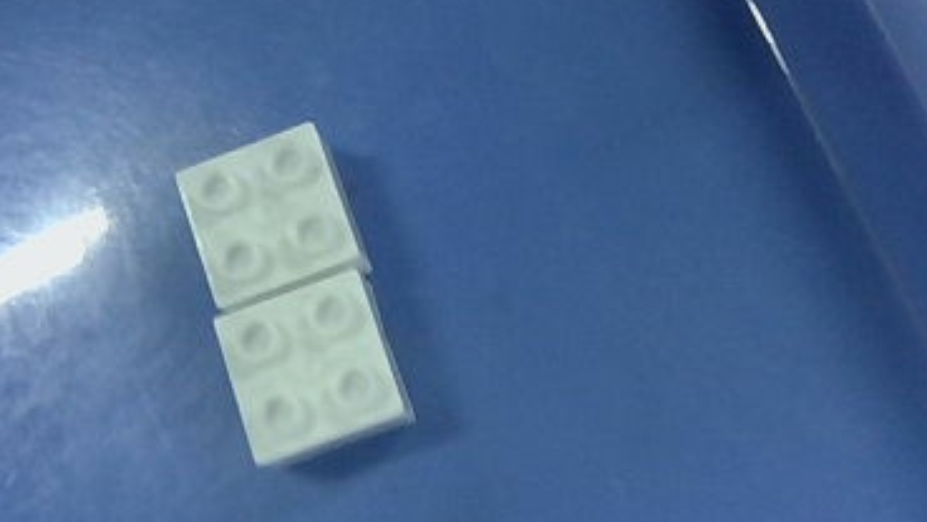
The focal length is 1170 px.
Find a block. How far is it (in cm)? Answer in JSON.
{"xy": [306, 351], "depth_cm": 24.0}
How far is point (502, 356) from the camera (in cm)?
25.6
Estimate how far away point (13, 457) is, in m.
0.258
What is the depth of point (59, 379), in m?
0.262
